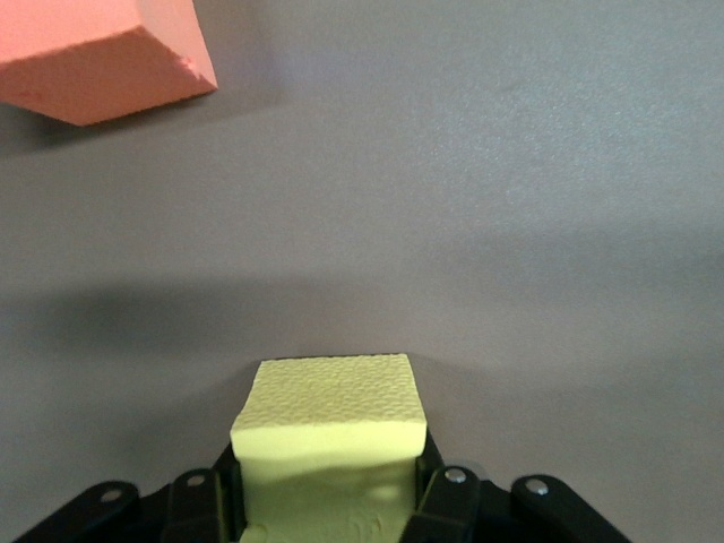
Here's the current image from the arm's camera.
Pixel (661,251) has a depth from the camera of 0.17 m.
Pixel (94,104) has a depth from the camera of 0.16 m.
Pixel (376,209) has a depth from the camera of 0.18 m.
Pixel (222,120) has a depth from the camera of 0.17 m.
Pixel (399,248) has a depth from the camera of 0.18 m.
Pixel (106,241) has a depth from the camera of 0.18 m.
